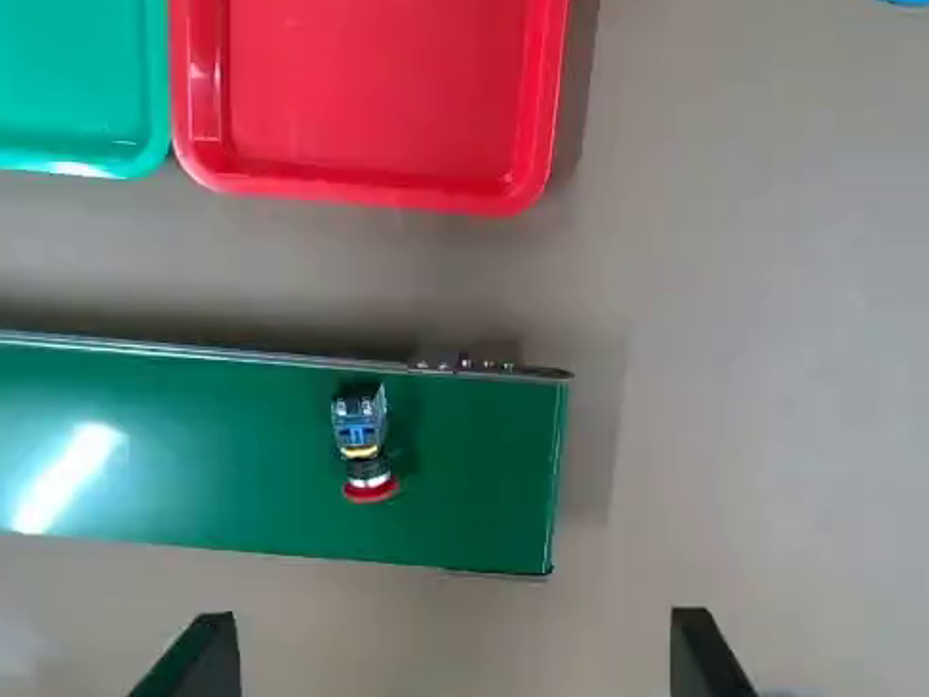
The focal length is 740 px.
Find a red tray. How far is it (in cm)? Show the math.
Pixel: (370, 39)
Edges: (172, 55), (560, 55)
Size in pixels = 560 - 172 = 388 px
Real size ≈ 26.1 cm
Depth = focal length × real size / size in pixels = 740 × 26.1 / 388 = 49.8 cm
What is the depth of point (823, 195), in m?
0.541
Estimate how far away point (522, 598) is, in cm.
63.6
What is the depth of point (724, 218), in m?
0.547
